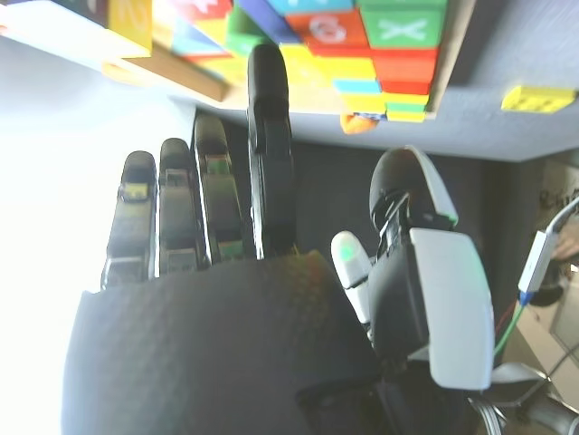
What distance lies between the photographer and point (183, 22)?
18.7 centimetres

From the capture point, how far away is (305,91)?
27.5 centimetres

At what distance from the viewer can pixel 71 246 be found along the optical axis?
393 mm

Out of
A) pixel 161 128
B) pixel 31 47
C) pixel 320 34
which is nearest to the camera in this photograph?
pixel 320 34

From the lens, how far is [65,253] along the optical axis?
38.8cm

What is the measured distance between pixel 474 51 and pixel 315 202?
59.6 centimetres

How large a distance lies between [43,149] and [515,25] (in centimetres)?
48.5

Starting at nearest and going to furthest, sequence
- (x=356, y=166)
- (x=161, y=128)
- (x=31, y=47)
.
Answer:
(x=31, y=47) < (x=161, y=128) < (x=356, y=166)

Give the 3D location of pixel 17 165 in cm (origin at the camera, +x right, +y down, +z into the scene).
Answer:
(-33.8, -8.4, 33.5)

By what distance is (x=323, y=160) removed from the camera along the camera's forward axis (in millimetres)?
750

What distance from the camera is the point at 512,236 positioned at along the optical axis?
2.788ft

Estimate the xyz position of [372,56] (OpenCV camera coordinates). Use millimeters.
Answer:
(38, -82, 132)

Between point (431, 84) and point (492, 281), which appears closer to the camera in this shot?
point (431, 84)

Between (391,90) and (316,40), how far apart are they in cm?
7.2

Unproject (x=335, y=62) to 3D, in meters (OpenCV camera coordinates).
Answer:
(0.022, -0.087, 0.144)

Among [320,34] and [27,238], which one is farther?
[27,238]

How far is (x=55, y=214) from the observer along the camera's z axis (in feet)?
1.222

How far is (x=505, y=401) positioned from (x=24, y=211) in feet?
2.398

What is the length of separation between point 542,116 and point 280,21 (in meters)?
0.318

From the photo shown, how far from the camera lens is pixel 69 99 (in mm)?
357

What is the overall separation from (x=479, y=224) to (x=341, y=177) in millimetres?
457

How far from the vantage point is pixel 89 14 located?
12.9 centimetres

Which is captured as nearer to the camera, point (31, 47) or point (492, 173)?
point (31, 47)
